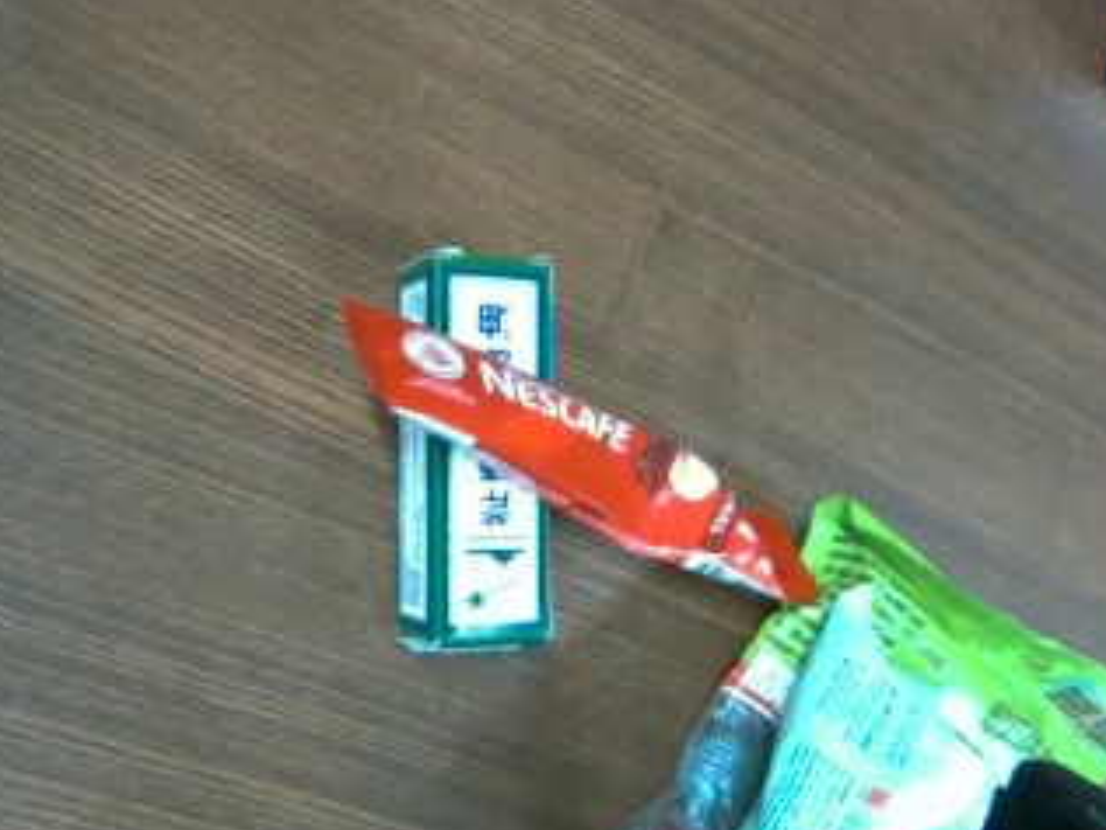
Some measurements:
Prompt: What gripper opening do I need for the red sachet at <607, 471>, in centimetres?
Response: About 2.5 centimetres.

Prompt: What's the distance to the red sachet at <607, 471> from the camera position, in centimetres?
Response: About 28.3 centimetres.

